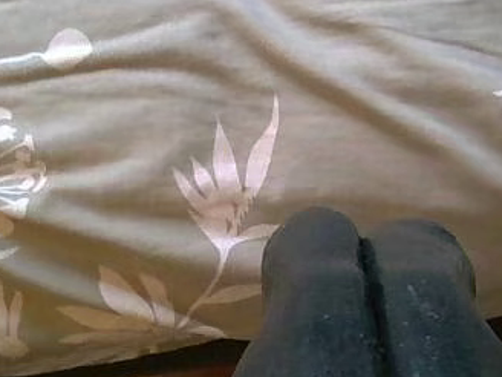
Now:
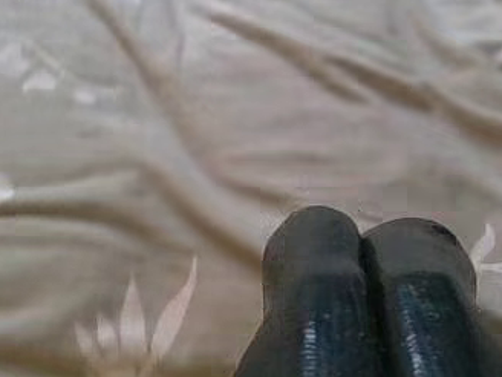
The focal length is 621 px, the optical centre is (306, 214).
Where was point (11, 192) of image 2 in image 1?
[90, 47]
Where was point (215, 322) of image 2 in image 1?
[302, 158]
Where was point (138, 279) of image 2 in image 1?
[224, 123]
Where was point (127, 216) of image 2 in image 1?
[204, 61]
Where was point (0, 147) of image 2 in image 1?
[68, 0]
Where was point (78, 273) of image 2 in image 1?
[168, 122]
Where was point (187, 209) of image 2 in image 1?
[262, 47]
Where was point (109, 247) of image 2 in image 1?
[192, 93]
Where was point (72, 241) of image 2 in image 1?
[156, 90]
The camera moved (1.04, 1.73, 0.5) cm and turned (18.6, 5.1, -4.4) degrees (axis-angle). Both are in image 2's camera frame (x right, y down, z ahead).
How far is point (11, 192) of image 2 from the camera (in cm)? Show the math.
Same point in image 1: (90, 47)
Lens distortion: small
Without the rotation = (90, 47) rotated by (-18.6, -5.1, 4.4) degrees = (41, 232)
Disparity in y = 232 - 192 = 40 px
Pixels from centre = 232 - 214 = 18 px
Depth = (focal length × move down - pixels from centre × move ahead) / disparity = (621 × 1.73 - 18 × 0.5) / 40 = (1074.33 - 9) / 40 = 1065.33 / 40 = 26.6 cm
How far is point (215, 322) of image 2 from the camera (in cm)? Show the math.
Same point in image 1: (302, 158)
Lens distortion: small
Without the rotation = (302, 158) rotated by (-18.6, -5.1, 4.4) degrees = (242, 360)
Disparity in y = 360 - 322 = 38 px
Pixels from centre = 360 - 214 = 146 px
Depth = (focal length × move down - pixels from centre × move ahead) / disparity = (621 × 1.73 - 146 × 0.5) / 38 = (1074.33 - 73) / 38 = 1001.33 / 38 = 26.4 cm
